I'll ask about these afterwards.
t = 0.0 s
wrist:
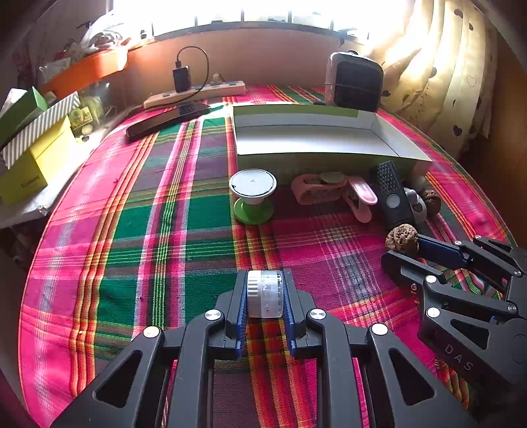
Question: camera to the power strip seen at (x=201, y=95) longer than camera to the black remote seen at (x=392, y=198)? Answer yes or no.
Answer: Yes.

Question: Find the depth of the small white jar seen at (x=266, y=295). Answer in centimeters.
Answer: The depth at the small white jar seen at (x=266, y=295) is 10 cm.

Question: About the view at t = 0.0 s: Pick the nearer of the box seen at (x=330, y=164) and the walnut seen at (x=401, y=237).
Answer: In the comparison between the box seen at (x=330, y=164) and the walnut seen at (x=401, y=237), the closer to the camera is the walnut.

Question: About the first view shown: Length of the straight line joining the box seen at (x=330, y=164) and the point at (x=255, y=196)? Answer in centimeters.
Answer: The vector from the box seen at (x=330, y=164) to the point at (x=255, y=196) has a length of 8 cm.

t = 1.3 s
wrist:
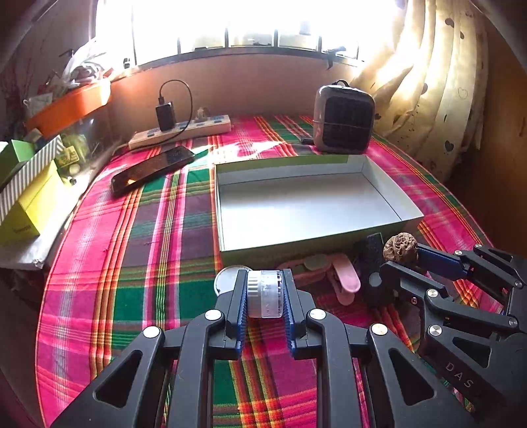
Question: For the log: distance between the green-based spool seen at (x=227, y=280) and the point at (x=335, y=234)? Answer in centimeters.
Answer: The distance from the green-based spool seen at (x=227, y=280) to the point at (x=335, y=234) is 10 cm.

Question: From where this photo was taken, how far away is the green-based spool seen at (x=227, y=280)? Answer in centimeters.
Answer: Seen from the camera, the green-based spool seen at (x=227, y=280) lies at a depth of 15 cm.

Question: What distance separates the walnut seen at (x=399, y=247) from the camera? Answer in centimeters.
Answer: From the lens, the walnut seen at (x=399, y=247) is about 12 cm away.

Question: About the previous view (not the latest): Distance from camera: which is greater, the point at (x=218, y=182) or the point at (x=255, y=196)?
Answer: Out of the point at (x=218, y=182) and the point at (x=255, y=196), the one further from the camera is the point at (x=218, y=182).

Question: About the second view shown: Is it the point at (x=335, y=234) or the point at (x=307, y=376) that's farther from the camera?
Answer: Of the point at (x=335, y=234) and the point at (x=307, y=376), the camera is farther from the point at (x=335, y=234).

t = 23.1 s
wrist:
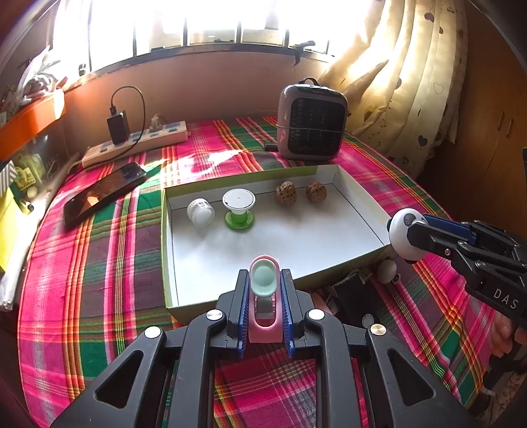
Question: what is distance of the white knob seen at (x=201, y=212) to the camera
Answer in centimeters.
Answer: As far as I can tell, the white knob seen at (x=201, y=212) is 20 cm from the camera.

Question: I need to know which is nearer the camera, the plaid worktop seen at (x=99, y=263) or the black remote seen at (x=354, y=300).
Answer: Between the plaid worktop seen at (x=99, y=263) and the black remote seen at (x=354, y=300), the one closer to the camera is the black remote.

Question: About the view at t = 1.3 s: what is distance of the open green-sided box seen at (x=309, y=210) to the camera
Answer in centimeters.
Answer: The image puts the open green-sided box seen at (x=309, y=210) at a depth of 24 cm.

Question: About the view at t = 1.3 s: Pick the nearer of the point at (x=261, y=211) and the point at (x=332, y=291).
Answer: For the point at (x=261, y=211) versus the point at (x=332, y=291), closer to the camera is the point at (x=332, y=291).

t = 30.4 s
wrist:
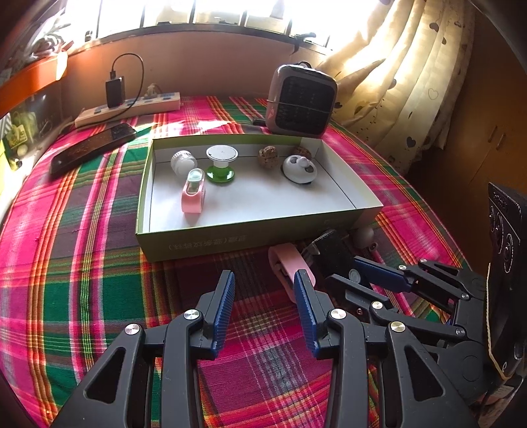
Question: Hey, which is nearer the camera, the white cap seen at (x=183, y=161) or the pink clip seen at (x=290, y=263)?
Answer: Out of the white cap seen at (x=183, y=161) and the pink clip seen at (x=290, y=263), closest to the camera is the pink clip.

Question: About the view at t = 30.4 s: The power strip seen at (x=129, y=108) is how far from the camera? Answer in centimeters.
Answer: In camera coordinates, the power strip seen at (x=129, y=108) has a depth of 30 cm.

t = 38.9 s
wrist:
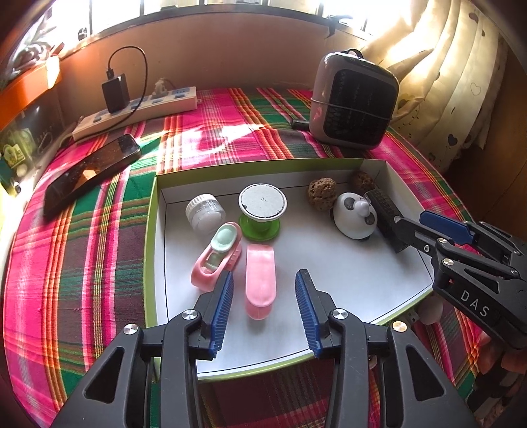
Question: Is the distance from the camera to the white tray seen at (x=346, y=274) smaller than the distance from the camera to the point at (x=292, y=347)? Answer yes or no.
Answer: No.

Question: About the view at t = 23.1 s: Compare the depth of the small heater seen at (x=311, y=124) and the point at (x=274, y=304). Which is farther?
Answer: Seen from the camera, of the small heater seen at (x=311, y=124) and the point at (x=274, y=304) the further one is the small heater seen at (x=311, y=124).

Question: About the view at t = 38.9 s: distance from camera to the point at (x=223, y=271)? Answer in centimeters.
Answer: From where the picture was taken, the point at (x=223, y=271) is about 11 cm away.

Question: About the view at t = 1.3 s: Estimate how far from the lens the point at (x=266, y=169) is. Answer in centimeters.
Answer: Along the camera's viewing axis, the point at (x=266, y=169) is 28 cm out.

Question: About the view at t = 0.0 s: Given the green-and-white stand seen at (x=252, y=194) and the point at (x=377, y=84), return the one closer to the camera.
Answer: Comparing how far the green-and-white stand seen at (x=252, y=194) and the point at (x=377, y=84) are from the camera, the nearer is the green-and-white stand seen at (x=252, y=194).

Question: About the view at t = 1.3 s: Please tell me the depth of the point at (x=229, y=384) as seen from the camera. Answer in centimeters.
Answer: Measured from the camera, the point at (x=229, y=384) is 12 cm away.

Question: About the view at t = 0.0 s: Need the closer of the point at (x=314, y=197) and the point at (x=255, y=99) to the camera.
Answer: Between the point at (x=314, y=197) and the point at (x=255, y=99), the one closer to the camera is the point at (x=314, y=197).

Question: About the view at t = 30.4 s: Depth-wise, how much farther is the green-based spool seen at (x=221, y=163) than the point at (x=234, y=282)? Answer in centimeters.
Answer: Measured from the camera, the green-based spool seen at (x=221, y=163) sits behind the point at (x=234, y=282) by 9 cm.

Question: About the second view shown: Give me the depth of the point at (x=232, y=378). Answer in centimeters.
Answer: In camera coordinates, the point at (x=232, y=378) has a depth of 12 cm.

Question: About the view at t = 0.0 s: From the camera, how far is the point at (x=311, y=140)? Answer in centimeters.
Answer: The point at (x=311, y=140) lies at roughly 25 cm from the camera.

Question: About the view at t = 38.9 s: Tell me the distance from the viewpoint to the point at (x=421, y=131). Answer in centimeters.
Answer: The point at (x=421, y=131) has a depth from the camera of 48 cm.

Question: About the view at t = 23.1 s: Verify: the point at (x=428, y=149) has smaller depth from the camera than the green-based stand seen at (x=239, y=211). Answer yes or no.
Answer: No.

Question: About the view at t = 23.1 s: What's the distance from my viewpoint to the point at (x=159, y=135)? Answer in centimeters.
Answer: Relative to the camera, the point at (x=159, y=135) sits at a depth of 35 cm.

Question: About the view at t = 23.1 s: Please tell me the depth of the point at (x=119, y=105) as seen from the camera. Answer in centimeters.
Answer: As far as I can tell, the point at (x=119, y=105) is 37 cm from the camera.

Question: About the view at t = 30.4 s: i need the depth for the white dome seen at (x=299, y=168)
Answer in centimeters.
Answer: From the lens, the white dome seen at (x=299, y=168) is about 24 cm away.

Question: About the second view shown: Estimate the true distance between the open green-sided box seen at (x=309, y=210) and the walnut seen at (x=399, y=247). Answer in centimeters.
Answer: In the real scene, the open green-sided box seen at (x=309, y=210) and the walnut seen at (x=399, y=247) are separated by 14 cm, point to point.

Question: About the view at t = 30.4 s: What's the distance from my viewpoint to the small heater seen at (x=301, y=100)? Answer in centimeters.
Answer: In camera coordinates, the small heater seen at (x=301, y=100) has a depth of 29 cm.

